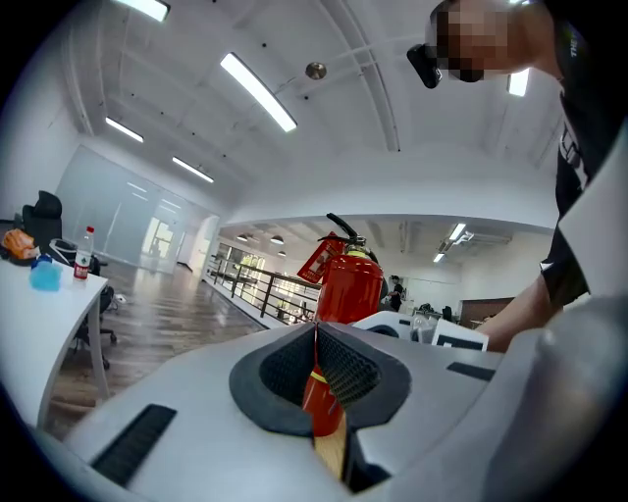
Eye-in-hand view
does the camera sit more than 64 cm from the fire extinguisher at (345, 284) Nope
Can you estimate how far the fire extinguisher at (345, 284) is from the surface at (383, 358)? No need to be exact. approx 22 cm
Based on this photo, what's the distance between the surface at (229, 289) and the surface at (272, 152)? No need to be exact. 381 cm
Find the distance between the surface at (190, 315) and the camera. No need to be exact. I'd estimate 188 cm.
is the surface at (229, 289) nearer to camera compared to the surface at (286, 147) Nope
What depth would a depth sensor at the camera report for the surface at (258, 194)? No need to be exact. I'd say 398 cm.
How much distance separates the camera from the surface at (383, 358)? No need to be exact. I'd estimate 6 cm.
